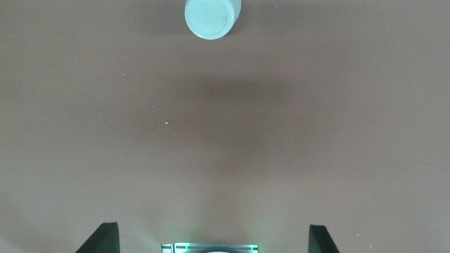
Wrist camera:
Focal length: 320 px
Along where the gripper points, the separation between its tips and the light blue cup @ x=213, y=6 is 212 millimetres.
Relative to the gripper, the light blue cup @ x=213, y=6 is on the left.
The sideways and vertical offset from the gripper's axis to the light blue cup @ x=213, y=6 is 15 millimetres left and 157 millimetres up.
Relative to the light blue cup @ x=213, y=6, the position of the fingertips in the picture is lower.
